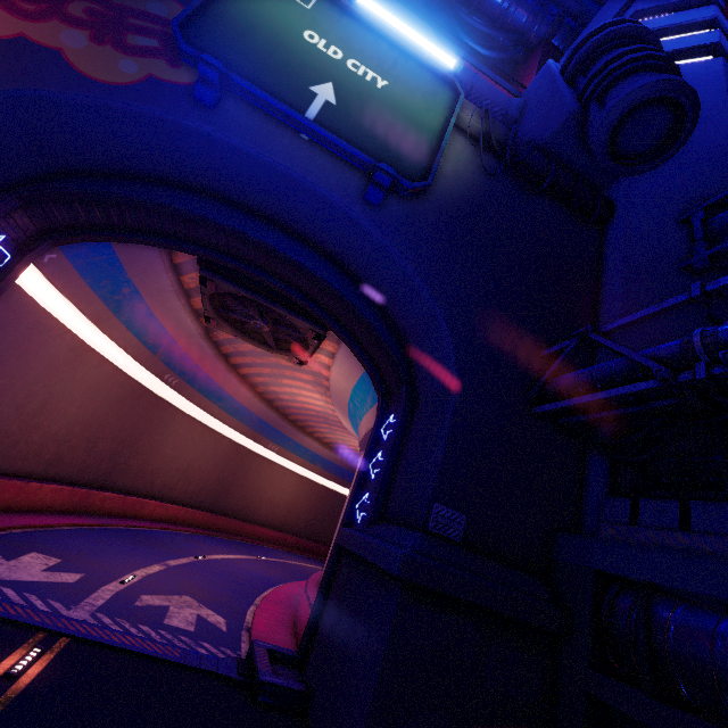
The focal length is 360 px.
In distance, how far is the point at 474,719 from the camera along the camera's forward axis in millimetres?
7203

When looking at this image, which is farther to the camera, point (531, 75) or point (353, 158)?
point (531, 75)

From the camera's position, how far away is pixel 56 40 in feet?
28.6

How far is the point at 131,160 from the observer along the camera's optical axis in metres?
10.4

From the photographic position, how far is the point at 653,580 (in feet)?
23.3

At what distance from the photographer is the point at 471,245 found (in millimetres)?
11625

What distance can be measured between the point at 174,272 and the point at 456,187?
12256 millimetres

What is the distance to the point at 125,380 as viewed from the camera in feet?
68.9

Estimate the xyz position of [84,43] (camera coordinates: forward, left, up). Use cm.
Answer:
(894, 686, 786)

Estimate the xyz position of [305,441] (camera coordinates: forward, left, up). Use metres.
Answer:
(39.72, 6.39, -8.50)

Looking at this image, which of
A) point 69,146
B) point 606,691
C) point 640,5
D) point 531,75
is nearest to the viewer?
point 606,691

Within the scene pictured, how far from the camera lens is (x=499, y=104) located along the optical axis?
17.1 meters

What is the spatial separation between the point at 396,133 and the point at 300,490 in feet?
129

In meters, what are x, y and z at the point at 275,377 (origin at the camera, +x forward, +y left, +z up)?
(26.97, 6.53, -0.97)

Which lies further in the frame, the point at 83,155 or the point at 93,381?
the point at 93,381

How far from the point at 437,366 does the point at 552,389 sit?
10.5ft

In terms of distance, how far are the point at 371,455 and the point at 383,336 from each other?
4416mm

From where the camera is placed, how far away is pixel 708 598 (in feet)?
23.5

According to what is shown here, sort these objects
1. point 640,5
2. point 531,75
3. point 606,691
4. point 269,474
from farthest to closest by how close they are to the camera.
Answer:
point 269,474, point 531,75, point 640,5, point 606,691

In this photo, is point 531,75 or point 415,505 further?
point 531,75

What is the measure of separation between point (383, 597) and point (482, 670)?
2453mm

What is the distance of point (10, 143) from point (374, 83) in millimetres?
9866

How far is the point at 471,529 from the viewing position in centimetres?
881
